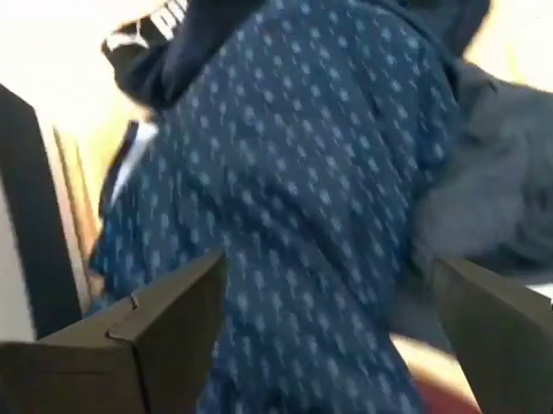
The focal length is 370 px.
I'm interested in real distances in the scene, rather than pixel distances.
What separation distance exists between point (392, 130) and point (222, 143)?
0.349ft

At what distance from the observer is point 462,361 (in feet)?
0.287

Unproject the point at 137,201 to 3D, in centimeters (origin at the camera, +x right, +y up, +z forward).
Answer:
(-8.9, 0.3, 24.5)

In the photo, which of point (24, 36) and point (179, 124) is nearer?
point (179, 124)

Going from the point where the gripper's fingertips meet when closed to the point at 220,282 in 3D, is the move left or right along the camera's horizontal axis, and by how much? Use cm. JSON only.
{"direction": "left", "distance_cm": 3.1}

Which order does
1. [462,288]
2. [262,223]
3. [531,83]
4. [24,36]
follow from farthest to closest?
[24,36] → [531,83] → [262,223] → [462,288]

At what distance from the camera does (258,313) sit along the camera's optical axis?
0.213 meters

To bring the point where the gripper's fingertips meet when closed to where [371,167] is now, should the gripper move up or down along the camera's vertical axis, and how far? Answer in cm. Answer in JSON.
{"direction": "up", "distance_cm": 4.5}

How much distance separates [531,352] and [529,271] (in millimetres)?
193

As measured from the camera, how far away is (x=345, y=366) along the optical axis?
8.07 inches

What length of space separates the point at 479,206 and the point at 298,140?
0.397ft

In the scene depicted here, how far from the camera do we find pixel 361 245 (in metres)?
0.222

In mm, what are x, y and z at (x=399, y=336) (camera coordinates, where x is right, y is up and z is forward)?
(87, -92, 257)

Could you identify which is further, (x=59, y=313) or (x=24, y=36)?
(x=24, y=36)

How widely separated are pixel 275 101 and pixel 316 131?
0.030 meters

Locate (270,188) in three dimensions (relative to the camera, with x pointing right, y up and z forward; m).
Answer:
(-0.003, 0.011, 0.214)

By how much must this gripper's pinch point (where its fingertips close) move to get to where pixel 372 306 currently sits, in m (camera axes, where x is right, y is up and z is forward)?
(0.040, -0.039, 0.110)

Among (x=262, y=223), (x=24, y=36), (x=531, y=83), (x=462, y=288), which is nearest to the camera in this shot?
(x=462, y=288)

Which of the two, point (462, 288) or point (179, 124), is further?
point (179, 124)

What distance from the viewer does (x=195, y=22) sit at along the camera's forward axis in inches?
10.36

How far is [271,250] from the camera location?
0.718 ft

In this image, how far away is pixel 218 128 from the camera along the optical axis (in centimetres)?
22.8

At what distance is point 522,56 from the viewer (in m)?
0.282

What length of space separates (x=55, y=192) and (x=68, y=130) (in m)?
0.061

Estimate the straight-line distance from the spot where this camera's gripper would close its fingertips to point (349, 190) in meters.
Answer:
0.118

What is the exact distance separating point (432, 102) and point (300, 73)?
88 millimetres

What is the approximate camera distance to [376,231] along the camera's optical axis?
22.5cm
